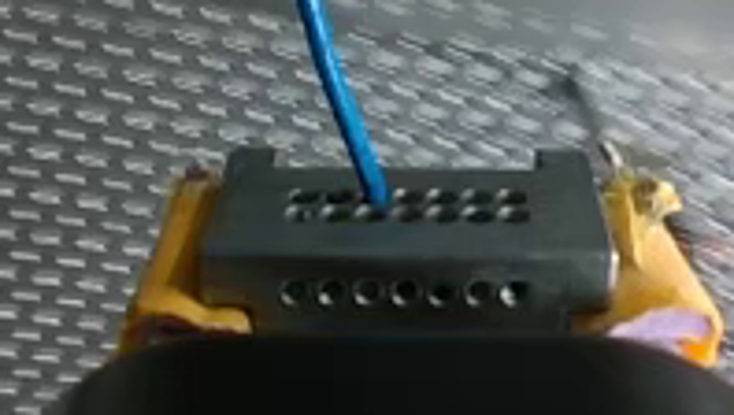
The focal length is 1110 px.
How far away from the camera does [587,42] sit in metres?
0.47

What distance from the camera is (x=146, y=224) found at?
52.2 cm

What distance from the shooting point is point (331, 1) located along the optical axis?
47.5cm

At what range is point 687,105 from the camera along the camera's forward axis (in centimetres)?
47.9

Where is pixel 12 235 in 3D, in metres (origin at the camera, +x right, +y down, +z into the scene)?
(-0.165, 0.013, 0.530)

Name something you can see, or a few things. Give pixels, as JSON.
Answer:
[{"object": "connector", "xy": [402, 250]}]

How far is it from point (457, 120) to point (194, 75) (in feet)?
0.39

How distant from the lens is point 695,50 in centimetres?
46.9

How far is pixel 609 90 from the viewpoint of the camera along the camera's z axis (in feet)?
1.57

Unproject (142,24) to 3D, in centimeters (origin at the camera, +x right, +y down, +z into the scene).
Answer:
(-9.7, -8.0, 48.5)

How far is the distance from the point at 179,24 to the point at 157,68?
23mm

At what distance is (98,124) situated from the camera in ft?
1.66

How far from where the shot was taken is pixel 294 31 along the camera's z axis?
1.578 ft

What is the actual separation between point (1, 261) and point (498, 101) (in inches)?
9.68

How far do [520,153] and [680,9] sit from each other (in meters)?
0.09
